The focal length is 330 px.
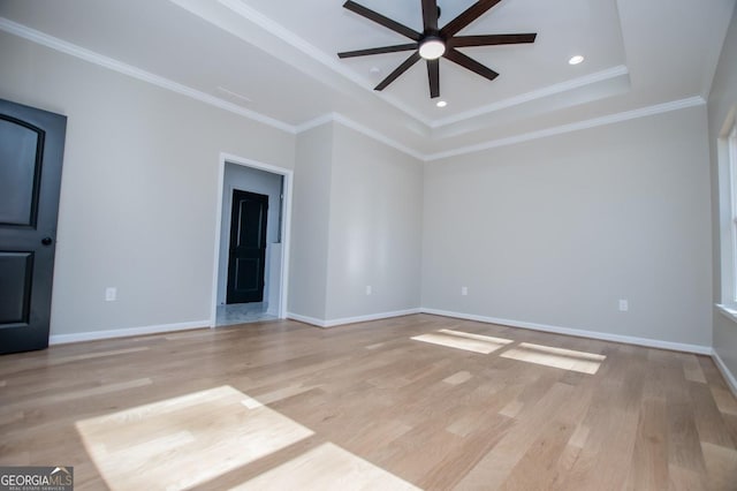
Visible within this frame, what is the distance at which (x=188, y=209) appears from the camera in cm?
345

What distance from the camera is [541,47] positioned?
2891mm

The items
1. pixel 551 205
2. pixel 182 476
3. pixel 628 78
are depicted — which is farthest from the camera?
pixel 551 205

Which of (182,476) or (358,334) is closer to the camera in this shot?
(182,476)

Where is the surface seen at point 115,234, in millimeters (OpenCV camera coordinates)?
(-2278, -99, 2980)

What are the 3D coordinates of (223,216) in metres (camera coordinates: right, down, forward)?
(-2.44, -0.50, 5.58)

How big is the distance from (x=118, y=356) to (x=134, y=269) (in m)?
0.93

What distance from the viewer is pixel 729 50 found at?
7.29 feet

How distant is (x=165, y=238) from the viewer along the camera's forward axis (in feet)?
10.8

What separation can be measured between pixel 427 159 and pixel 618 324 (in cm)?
331

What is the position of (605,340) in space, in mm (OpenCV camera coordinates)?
(2531, 1016, 3537)

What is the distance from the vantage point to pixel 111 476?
115cm

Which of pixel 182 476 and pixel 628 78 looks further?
pixel 628 78

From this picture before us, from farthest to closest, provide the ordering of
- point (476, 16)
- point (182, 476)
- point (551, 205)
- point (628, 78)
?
point (551, 205), point (628, 78), point (476, 16), point (182, 476)

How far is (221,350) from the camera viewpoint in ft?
9.00

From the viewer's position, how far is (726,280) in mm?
2600

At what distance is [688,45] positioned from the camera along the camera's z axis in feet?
8.11

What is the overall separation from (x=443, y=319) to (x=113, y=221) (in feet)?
12.8

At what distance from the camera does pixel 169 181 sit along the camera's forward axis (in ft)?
10.9

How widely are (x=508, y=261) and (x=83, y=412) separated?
13.9 ft

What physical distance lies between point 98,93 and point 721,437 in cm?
481

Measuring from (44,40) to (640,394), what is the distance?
503 centimetres

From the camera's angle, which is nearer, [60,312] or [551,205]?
[60,312]
